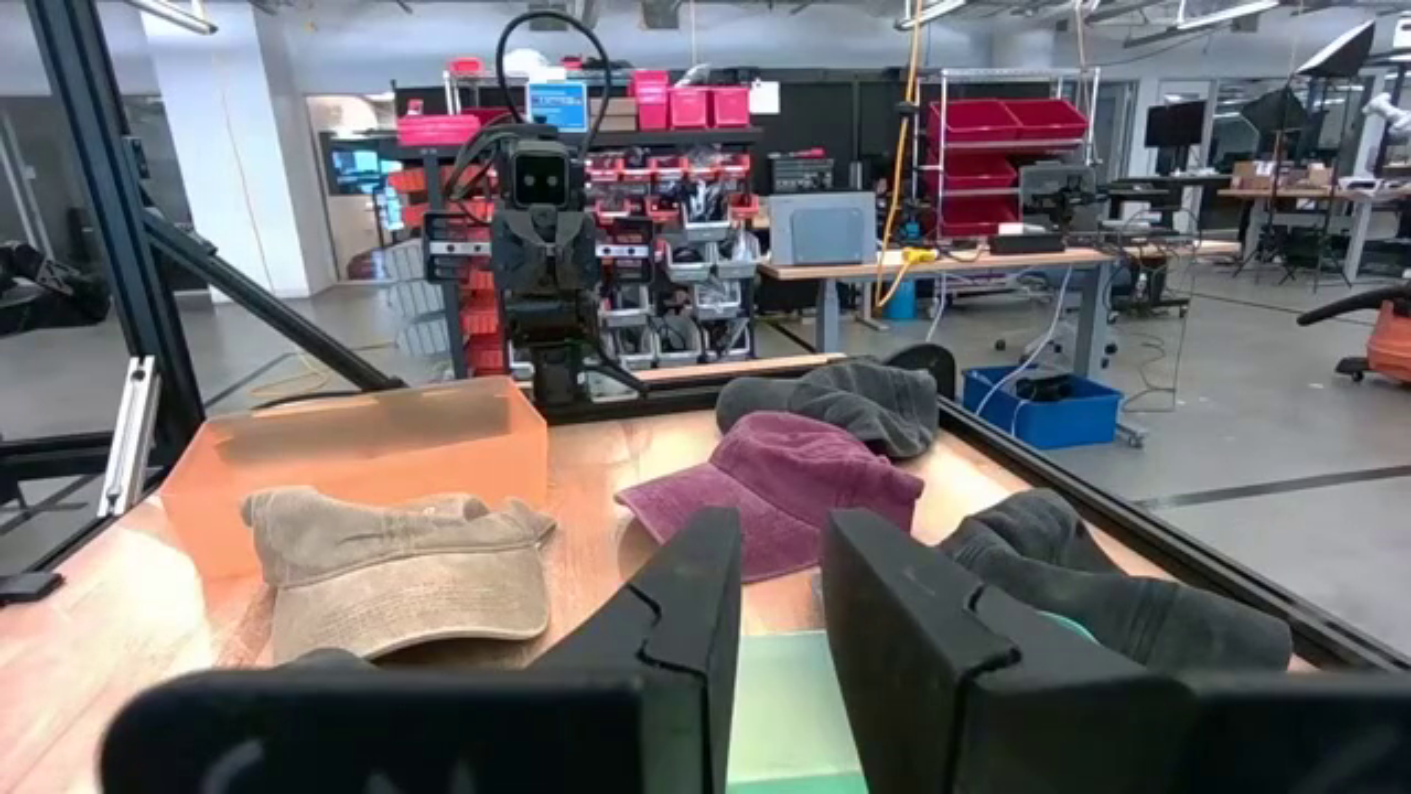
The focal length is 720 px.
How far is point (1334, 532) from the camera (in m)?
2.050
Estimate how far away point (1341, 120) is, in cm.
454.8
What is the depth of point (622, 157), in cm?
224.8
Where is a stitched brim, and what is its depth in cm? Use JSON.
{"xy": [408, 603], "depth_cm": 36.2}
